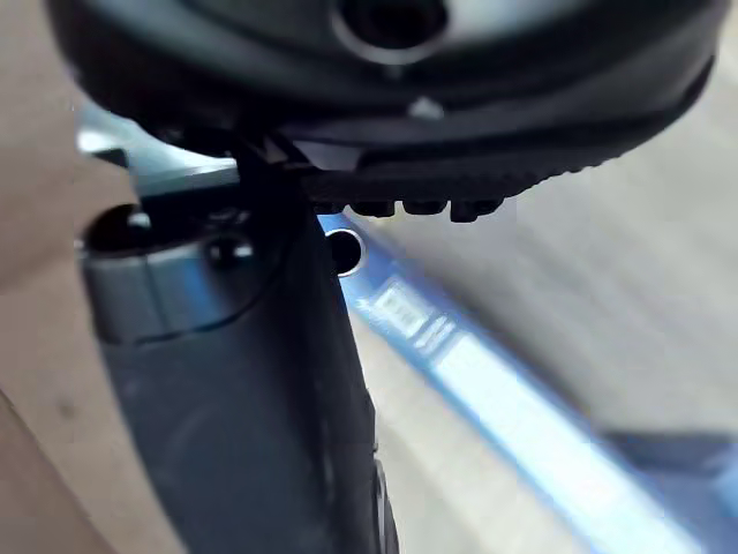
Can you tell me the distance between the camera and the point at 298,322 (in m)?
0.057

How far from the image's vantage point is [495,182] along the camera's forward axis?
75 millimetres

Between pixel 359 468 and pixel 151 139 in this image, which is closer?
pixel 151 139

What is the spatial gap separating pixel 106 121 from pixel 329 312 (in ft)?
0.148

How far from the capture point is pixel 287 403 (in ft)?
0.179

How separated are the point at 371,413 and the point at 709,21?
0.096 m

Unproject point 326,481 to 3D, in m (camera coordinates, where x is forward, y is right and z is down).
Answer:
(0.062, -0.009, 0.035)

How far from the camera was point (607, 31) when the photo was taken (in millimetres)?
43

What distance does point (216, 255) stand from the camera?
46 millimetres

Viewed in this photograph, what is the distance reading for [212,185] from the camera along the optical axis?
2.08 inches

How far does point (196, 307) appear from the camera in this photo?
47 mm

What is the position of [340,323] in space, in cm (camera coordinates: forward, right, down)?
(7.3, -0.7, 0.9)

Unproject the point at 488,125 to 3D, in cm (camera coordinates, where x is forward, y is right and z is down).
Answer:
(5.3, 1.7, -2.4)

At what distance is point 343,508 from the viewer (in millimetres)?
67

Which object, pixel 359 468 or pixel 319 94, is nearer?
pixel 319 94

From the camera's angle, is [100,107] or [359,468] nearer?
[100,107]

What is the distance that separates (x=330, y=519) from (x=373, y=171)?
6.5cm

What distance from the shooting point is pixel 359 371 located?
0.082 metres

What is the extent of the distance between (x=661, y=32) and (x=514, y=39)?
19 mm

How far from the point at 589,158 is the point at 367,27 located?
4.7cm
